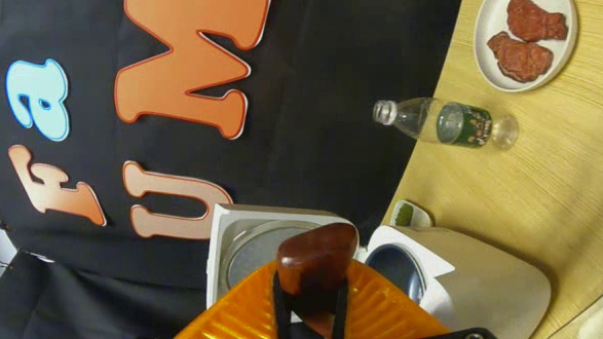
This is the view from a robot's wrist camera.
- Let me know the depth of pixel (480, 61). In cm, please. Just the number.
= 47.0
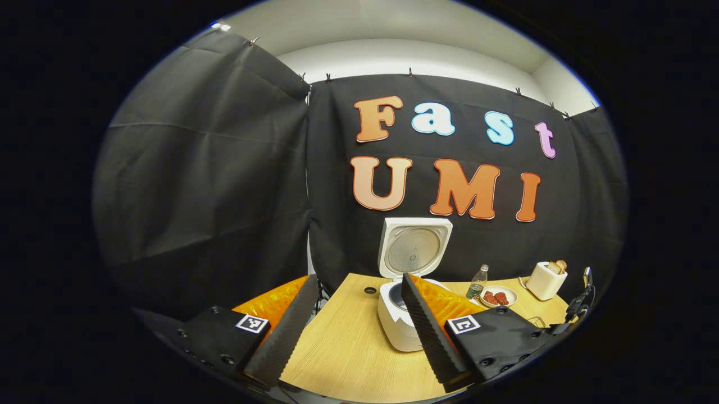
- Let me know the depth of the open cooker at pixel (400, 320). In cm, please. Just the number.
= 33.2
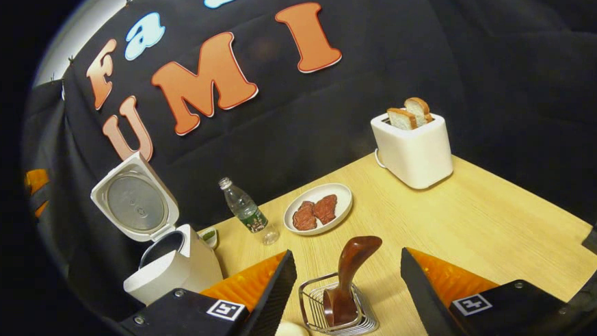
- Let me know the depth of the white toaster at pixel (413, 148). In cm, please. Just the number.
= 39.8
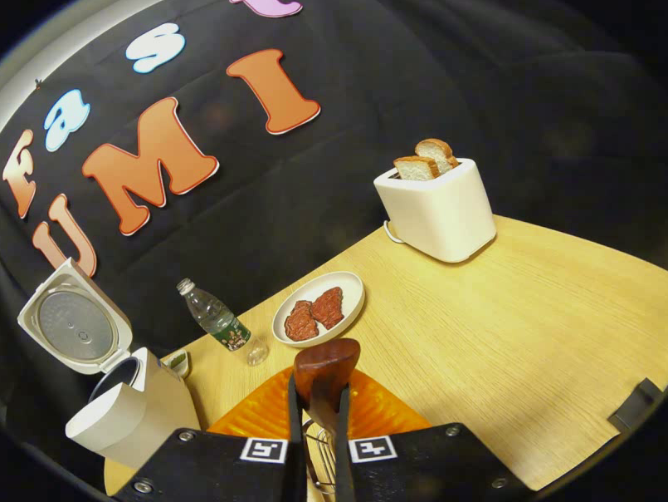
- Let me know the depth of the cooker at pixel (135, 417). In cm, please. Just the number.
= 19.7
